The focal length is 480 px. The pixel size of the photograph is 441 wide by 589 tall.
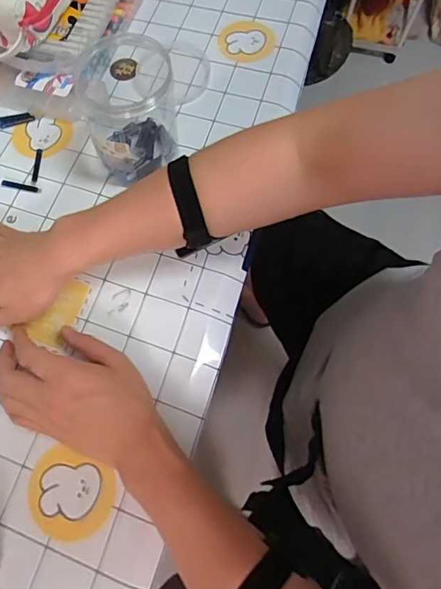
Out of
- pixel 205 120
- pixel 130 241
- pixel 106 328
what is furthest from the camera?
pixel 205 120

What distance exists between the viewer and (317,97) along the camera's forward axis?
1.58 metres

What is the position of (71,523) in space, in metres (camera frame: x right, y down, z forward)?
(-0.136, 0.195, 0.449)

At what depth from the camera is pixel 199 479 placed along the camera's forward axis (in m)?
0.42

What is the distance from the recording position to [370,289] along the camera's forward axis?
60.9 centimetres

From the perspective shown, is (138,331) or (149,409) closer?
(149,409)

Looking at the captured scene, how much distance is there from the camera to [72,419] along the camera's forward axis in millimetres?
416

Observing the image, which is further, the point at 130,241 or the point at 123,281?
the point at 123,281

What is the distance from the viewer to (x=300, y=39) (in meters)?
0.65

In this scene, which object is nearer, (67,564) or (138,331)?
(67,564)

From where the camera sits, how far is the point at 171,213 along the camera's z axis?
0.41 metres

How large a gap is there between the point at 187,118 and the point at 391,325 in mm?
350

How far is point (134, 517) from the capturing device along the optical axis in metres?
0.46

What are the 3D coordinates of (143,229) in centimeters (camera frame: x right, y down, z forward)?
(-7.1, -6.2, 41.5)

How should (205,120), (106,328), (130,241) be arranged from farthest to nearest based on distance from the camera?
(205,120) > (106,328) > (130,241)

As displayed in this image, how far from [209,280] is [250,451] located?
28.96 inches

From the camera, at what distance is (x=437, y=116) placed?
311mm

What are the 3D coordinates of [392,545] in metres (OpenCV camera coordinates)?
(0.109, 0.159, 0.370)

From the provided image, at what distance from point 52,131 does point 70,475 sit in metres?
0.40

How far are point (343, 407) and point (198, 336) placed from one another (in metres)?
0.15

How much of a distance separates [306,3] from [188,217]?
0.48 m

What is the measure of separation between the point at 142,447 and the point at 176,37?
0.54m

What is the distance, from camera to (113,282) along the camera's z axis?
52.1 centimetres
